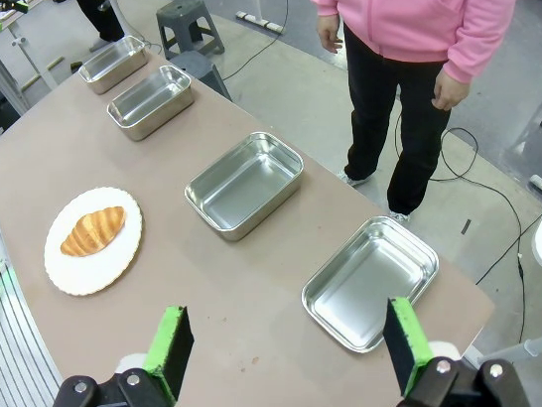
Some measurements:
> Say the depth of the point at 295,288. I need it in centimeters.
52.9cm
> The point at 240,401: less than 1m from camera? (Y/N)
Y
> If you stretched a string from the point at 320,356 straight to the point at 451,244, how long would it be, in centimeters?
123.0cm
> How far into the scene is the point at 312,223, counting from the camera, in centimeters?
58.3cm
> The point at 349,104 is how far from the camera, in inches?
77.4in
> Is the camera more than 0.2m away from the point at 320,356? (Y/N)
Y
